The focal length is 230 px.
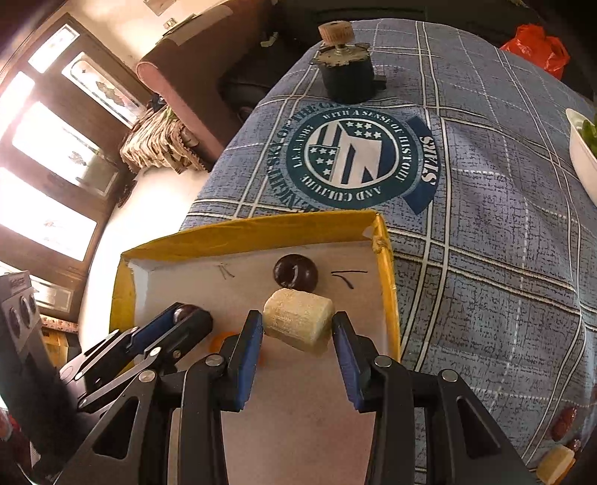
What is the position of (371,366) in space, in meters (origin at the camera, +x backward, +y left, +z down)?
(-0.074, -0.028, 0.040)

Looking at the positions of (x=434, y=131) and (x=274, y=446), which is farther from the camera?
(x=434, y=131)

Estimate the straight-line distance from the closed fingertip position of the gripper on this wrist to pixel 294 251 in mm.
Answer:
53

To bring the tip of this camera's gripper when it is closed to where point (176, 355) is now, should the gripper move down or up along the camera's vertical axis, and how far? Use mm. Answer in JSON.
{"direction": "down", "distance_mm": 23}

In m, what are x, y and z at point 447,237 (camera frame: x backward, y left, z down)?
(-0.133, -0.106, -0.014)

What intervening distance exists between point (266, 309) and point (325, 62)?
9.18 inches

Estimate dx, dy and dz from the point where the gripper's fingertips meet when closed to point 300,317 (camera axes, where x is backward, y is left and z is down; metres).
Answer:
(0.019, -0.001, -0.007)

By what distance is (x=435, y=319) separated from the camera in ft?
0.400

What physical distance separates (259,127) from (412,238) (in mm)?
195

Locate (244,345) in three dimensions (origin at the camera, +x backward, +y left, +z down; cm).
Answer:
(-8.8, 2.1, 3.6)

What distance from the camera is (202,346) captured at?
164 mm

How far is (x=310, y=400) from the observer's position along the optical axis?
0.129 metres

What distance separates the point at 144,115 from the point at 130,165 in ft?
1.907

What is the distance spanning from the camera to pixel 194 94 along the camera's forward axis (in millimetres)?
828

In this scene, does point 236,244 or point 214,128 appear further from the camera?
point 214,128

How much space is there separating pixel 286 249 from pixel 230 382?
0.356ft

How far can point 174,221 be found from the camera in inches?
56.84

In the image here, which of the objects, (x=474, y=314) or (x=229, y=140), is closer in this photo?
(x=474, y=314)

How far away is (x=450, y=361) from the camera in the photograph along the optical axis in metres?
0.109

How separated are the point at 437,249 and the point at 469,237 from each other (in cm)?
2.9

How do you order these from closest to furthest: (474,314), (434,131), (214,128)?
(474,314) → (434,131) → (214,128)

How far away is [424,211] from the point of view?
0.144 metres

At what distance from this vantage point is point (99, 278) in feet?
5.752

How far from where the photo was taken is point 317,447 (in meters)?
0.116

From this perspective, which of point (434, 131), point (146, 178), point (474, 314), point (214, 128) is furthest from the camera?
point (146, 178)

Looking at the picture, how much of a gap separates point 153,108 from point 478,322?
2.633 m

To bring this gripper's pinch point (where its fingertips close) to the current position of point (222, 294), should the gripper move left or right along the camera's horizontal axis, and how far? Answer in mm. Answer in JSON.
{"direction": "left", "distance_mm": 58}
